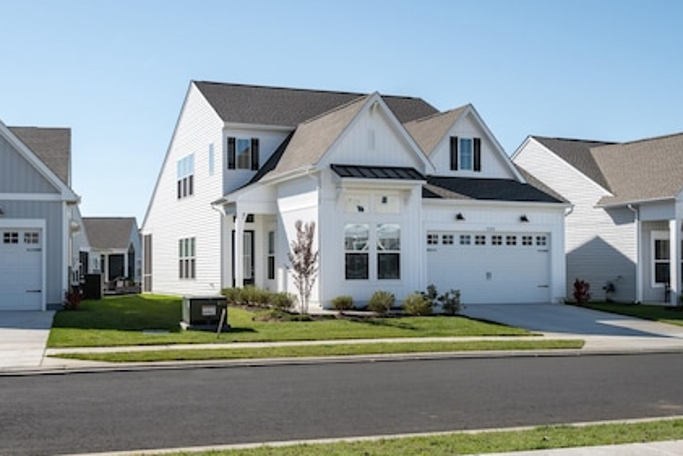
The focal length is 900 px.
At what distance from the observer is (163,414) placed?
1179 centimetres

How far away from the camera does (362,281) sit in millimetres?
28448

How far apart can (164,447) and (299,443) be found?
4.81 feet

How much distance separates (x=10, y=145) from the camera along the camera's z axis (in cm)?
2801

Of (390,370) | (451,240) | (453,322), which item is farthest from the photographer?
(451,240)

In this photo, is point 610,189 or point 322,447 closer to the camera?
point 322,447

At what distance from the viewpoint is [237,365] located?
1744 centimetres

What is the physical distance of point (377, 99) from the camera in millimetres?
28705

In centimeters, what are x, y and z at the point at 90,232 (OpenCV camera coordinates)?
(-2006, 40, 7199)

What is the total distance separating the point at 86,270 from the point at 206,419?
57.0m

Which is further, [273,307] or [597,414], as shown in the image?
[273,307]

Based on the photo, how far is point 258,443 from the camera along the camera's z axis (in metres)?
9.94

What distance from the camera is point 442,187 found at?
31.9 meters

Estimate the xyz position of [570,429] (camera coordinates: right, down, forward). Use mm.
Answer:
(2729, 2401, 10667)

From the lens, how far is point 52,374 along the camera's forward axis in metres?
15.9

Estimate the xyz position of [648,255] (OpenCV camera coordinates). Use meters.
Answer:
(12.06, 1.09, 35.29)

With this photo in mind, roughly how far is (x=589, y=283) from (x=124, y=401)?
2728 centimetres

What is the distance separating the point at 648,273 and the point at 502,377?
2128 cm

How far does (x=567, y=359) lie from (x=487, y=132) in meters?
15.3

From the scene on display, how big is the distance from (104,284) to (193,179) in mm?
23296

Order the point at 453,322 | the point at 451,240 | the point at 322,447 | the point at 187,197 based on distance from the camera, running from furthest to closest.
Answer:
the point at 187,197 > the point at 451,240 > the point at 453,322 > the point at 322,447

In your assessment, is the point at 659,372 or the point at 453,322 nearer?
the point at 659,372

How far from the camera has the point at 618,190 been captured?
118ft
